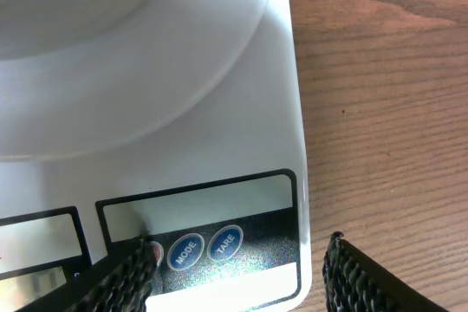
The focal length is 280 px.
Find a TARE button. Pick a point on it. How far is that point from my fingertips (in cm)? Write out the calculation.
Where the fingertips would meet: at (237, 256), depth ≈ 9.5 cm
TARE button: at (225, 243), depth ≈ 10.1 cm
Forward = object depth − fingertip depth = 10.1 − 9.5 = 0.6 cm
Right of the fingertips ≈ -0.4 cm
Down from the fingertips ≈ -0.3 cm
Distance = √(forward² + right² + down²) = √(0.6² + (-0.4)² + (-0.3)²) = 0.8 cm
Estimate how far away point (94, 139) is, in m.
0.078
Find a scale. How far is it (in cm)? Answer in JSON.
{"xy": [192, 180], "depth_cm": 9.3}
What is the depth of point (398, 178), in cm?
14.1
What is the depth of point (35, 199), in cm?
8.2
